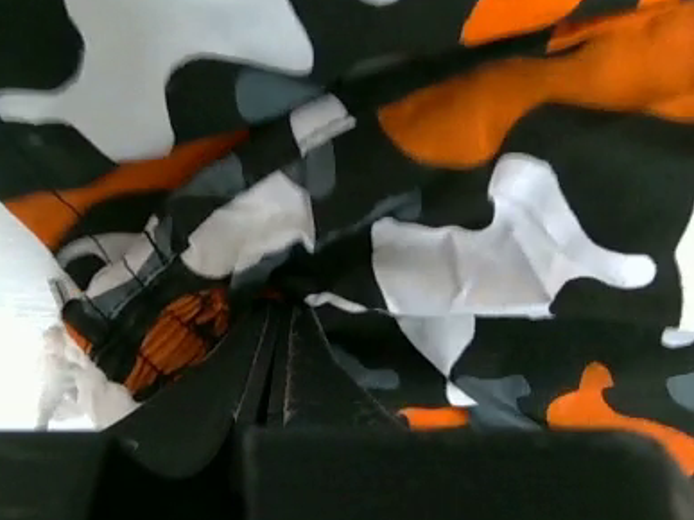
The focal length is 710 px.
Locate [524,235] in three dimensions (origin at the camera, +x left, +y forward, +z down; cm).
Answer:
(-3.5, 14.3, -0.5)

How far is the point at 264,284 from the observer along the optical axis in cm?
14.0

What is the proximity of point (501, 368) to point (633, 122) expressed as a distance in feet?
0.20

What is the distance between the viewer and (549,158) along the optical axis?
0.14 m

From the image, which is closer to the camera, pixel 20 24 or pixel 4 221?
pixel 20 24

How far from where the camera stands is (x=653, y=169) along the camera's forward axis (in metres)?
0.14

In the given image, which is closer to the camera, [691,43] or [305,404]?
[305,404]

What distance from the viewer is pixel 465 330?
0.16 m

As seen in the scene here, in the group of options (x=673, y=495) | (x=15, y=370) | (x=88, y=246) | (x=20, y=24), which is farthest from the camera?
(x=15, y=370)

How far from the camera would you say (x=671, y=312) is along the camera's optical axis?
0.16 meters

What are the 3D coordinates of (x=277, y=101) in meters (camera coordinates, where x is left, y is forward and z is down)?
(0.013, 0.125, -0.028)

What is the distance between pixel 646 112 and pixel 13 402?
0.16 metres

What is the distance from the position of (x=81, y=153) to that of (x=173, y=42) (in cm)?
2.7

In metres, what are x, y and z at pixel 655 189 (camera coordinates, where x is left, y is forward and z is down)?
(-0.060, 0.139, -0.014)

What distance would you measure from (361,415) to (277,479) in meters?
0.05

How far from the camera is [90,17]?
11.2 centimetres

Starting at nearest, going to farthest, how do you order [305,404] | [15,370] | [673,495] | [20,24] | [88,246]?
[673,495] < [305,404] < [20,24] < [88,246] < [15,370]

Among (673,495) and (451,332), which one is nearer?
(673,495)

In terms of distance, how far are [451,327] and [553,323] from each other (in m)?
0.02

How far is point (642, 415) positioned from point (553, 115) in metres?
0.09

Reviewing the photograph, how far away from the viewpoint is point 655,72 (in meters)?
0.13

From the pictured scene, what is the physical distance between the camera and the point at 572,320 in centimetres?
15.7

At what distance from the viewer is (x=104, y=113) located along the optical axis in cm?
12.2
